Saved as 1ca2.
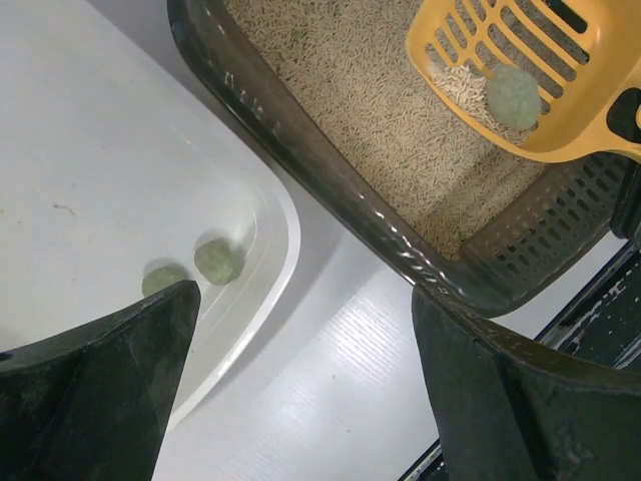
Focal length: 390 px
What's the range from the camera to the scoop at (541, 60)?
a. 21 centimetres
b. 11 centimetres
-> a
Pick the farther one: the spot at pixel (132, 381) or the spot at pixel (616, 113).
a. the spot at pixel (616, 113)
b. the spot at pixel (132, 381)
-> a
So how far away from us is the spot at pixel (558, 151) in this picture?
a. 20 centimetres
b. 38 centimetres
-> a
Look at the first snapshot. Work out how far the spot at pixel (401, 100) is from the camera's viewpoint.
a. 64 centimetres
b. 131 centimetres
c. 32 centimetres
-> c
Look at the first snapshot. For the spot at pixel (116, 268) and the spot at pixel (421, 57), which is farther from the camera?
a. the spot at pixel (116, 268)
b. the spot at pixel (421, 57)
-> a
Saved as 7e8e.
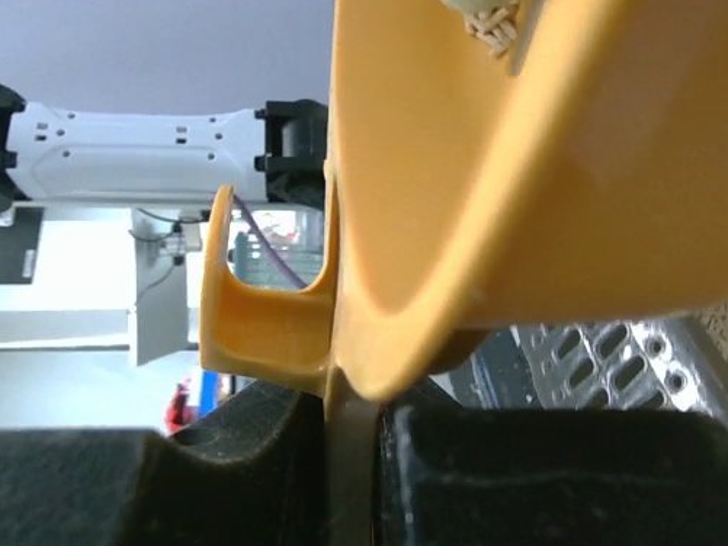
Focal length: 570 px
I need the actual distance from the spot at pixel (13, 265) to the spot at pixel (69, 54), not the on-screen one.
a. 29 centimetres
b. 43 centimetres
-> b
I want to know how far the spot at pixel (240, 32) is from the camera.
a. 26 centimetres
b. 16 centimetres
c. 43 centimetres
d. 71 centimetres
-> d
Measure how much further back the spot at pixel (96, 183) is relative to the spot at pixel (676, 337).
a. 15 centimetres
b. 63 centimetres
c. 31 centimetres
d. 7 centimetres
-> c
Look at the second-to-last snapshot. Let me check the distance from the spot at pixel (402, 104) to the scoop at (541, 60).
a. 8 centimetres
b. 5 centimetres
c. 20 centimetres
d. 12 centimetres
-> d
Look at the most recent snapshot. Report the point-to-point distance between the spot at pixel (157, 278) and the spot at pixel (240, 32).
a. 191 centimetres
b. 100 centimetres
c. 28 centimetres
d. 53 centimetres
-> d
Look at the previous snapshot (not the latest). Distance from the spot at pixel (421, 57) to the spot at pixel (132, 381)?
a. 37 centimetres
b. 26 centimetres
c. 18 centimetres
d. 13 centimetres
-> c
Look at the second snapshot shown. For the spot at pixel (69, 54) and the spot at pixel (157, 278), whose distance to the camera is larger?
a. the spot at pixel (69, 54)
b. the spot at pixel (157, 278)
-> b
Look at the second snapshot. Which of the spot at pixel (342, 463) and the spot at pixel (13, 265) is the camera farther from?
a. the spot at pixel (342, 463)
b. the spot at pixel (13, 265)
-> b
